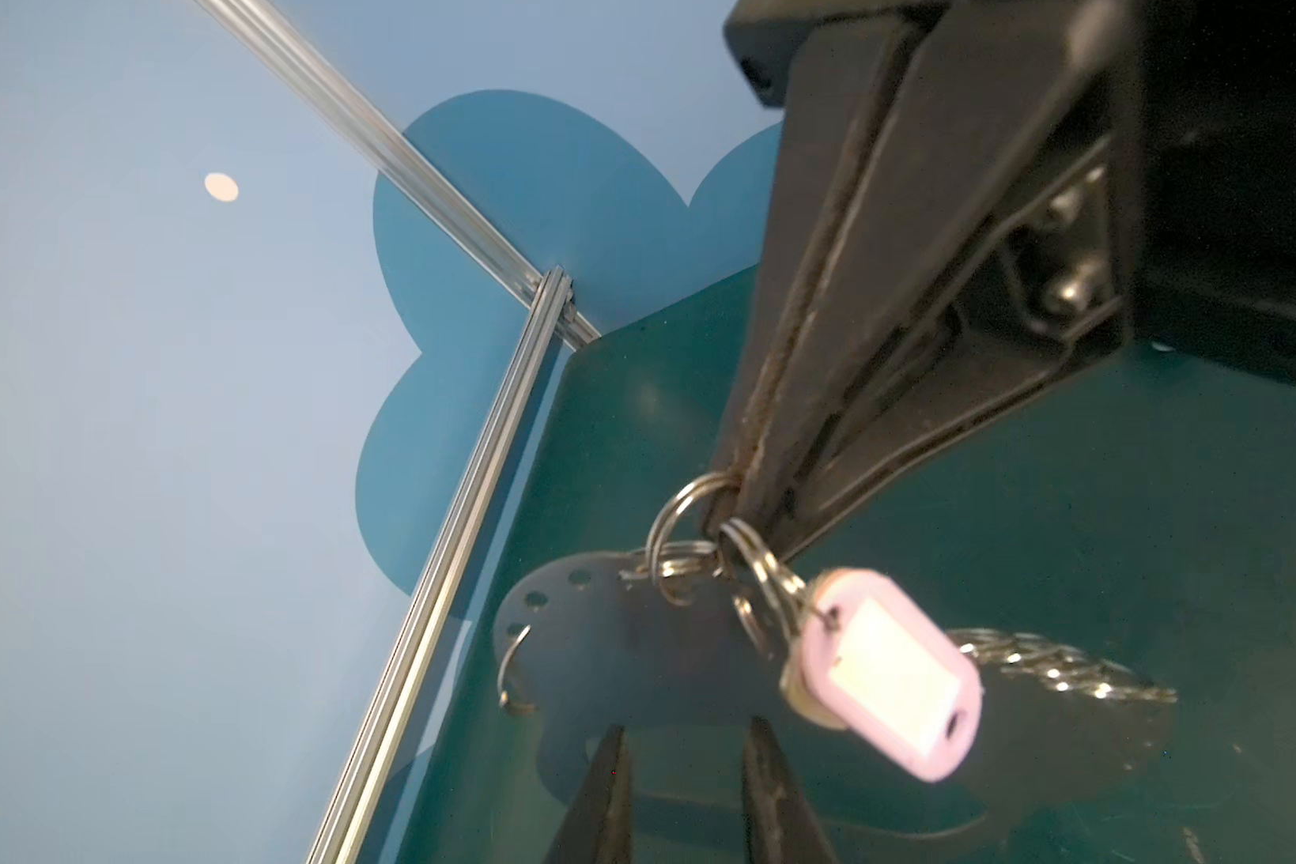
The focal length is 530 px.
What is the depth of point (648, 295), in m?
0.723
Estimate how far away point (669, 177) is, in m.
0.590
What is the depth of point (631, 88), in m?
0.526
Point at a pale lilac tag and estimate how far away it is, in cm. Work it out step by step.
Location: (889, 674)
Opposite edges: (848, 723), (930, 620)
Span in the image = sqrt((930 - 848)^2 + (723 - 620)^2) = 132 px
True span: about 2.0 cm
Distance = focal length * true span / span in the image = 530 * 2.0 / 132 = 8.0 cm
